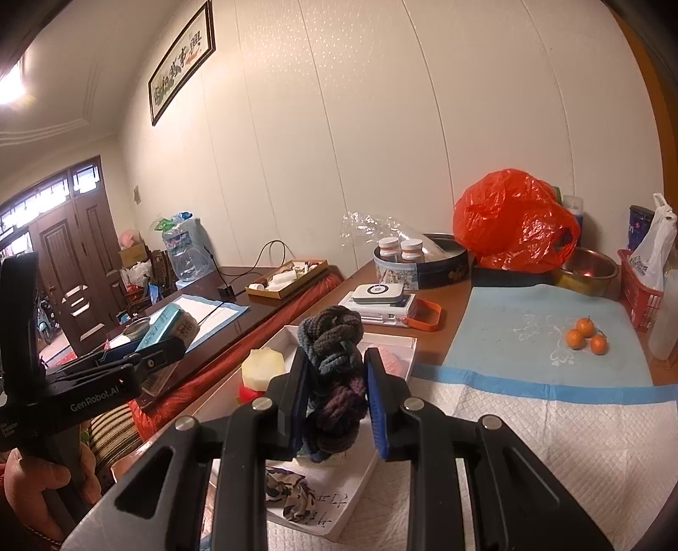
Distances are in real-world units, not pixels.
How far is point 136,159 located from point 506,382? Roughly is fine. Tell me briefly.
The distance is about 329 cm.
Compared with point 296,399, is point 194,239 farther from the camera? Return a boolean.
True
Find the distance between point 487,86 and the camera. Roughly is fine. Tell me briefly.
47 cm, roughly.
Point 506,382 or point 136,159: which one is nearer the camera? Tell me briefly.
Point 506,382 is nearer the lens.
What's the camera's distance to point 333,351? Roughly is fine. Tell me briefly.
It's 11 cm away.
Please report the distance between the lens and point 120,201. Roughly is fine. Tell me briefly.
250 cm from the camera.
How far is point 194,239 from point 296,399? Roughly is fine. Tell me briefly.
The distance is about 177 cm.
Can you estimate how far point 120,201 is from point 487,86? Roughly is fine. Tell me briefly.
Straight line: 397 cm.
